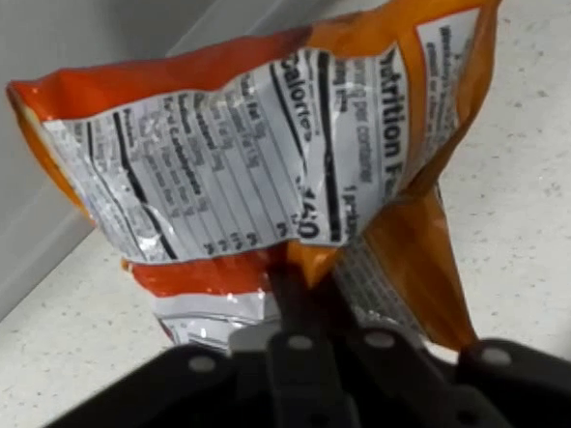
Comparing the snack bag @ (213,176) with point (486,218), the object at greater depth is point (486,218).
Comparing point (14,317) with point (268,110), the object at greater depth is point (14,317).
Comparing point (199,66) with point (246,14), the object at greater depth is point (246,14).
Point (450,1) has a depth from the camera of 136 millimetres.
Measured from the camera, point (273,215) is 148 millimetres away.
